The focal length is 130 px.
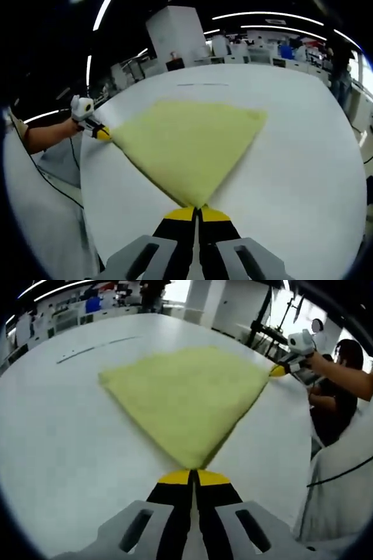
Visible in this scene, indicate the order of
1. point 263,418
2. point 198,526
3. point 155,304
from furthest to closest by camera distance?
point 155,304 > point 263,418 > point 198,526

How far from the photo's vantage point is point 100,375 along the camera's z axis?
19.7 centimetres

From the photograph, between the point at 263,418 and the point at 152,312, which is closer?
the point at 263,418

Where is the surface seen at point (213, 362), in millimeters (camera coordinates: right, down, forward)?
(64, -136, 296)

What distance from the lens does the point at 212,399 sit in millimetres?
197

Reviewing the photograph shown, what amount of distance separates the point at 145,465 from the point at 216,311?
536.3cm

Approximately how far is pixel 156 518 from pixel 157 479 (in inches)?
2.68

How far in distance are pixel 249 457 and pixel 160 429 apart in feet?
0.37

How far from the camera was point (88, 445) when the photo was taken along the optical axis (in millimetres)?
121

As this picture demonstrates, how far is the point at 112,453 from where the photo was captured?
0.406 ft

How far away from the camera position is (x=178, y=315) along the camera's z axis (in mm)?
2325

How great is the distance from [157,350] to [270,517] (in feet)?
1.16

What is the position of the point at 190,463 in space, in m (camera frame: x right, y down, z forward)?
(0.004, 0.043, 0.128)

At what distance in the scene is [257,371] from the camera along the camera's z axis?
333 millimetres

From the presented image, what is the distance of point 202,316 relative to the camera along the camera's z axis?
10.186 ft

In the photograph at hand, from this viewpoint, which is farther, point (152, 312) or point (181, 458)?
point (152, 312)

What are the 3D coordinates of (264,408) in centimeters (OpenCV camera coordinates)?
(14.8, -2.1, 22.5)

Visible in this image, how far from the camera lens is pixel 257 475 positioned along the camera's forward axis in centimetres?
13.5

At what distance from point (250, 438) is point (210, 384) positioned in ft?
0.37

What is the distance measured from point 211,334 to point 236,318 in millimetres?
4399

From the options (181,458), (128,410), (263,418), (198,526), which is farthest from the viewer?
(263,418)

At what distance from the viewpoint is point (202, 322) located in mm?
3275
